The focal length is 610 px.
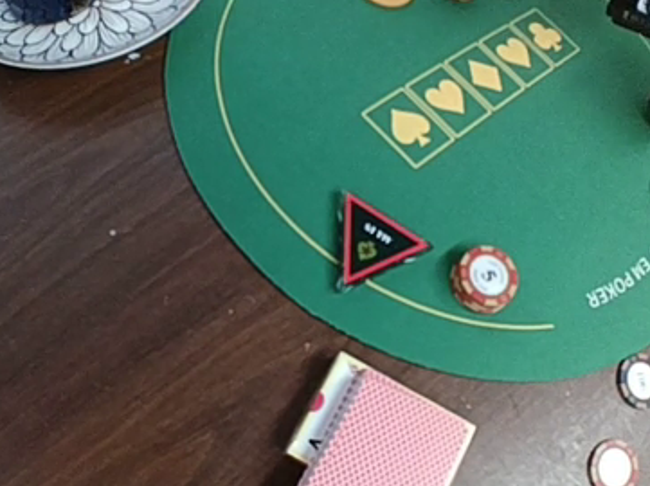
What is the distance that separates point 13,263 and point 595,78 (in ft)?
1.574

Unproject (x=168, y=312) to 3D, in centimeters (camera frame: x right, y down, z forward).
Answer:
(-9.3, 4.0, 35.1)

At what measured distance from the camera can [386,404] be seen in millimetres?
312

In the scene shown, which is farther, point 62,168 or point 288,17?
point 288,17

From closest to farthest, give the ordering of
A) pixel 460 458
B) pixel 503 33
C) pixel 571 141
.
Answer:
pixel 460 458 < pixel 571 141 < pixel 503 33

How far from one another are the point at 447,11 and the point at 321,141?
0.181 metres

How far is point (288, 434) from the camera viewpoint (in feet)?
1.093

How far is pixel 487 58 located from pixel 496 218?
148 mm

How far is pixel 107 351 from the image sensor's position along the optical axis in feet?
1.099

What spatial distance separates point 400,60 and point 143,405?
0.310 m

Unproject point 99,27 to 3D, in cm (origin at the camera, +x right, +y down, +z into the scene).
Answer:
(-16.8, -16.4, 41.8)

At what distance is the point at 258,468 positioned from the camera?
323 mm

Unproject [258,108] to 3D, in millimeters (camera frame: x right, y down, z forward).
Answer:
(-46, -93, 414)

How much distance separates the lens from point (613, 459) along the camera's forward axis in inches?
13.91

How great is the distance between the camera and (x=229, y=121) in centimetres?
40.7

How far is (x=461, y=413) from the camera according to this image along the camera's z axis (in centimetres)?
35.4

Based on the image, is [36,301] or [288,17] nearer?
[36,301]

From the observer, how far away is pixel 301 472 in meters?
0.325

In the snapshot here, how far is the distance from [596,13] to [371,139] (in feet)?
0.981

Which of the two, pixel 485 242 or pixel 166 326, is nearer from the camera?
pixel 166 326

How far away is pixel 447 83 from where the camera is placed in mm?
451

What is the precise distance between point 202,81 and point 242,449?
0.824 feet

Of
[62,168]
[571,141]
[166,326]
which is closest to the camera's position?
[166,326]
